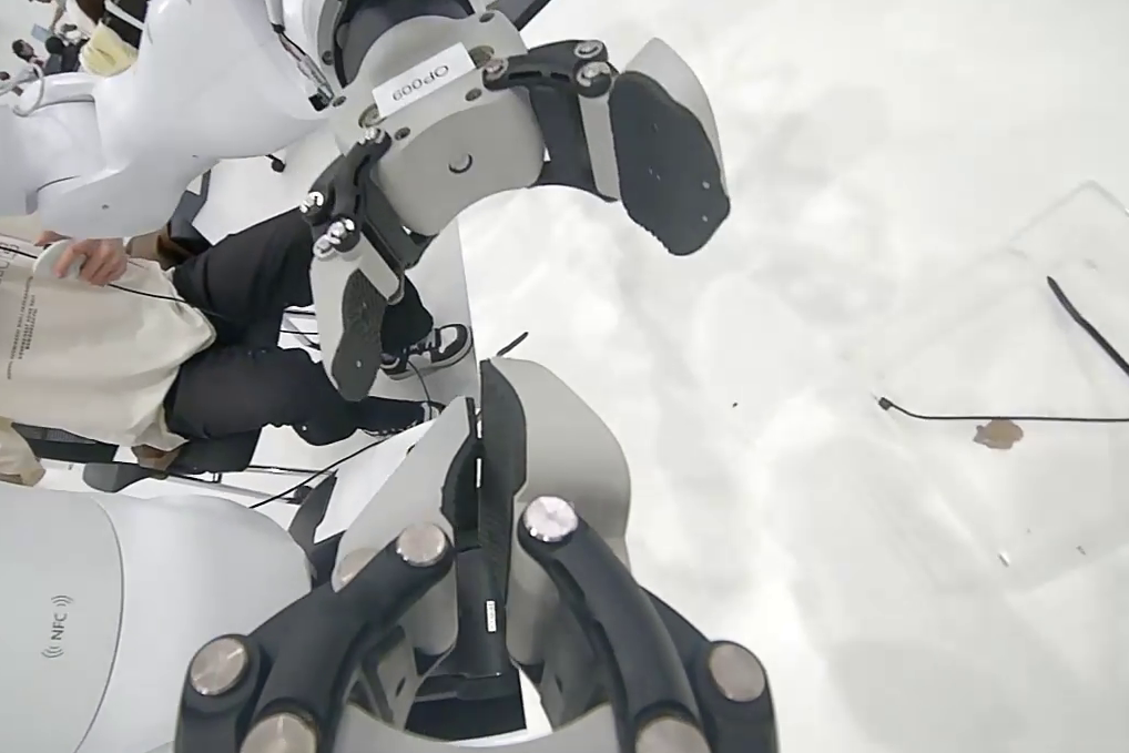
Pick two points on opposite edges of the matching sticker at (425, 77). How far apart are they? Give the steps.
Physical span ≈ 3.5 cm
Opposite edges: (376, 105), (469, 54)
Span in the image = √((469 − 376)² + (105 − 54)²) = 106 px
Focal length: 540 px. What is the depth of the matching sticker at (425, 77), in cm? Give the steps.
Distance = focal length × physical span / span in the image = 540 × 3.5 / 106 = 17.8 cm
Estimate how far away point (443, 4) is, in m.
0.192
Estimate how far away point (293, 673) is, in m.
0.064
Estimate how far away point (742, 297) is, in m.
0.260
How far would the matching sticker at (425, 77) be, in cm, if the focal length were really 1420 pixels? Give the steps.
Distance = focal length × physical span / span in the image = 1420 × 3.5 / 106 = 46.9 cm
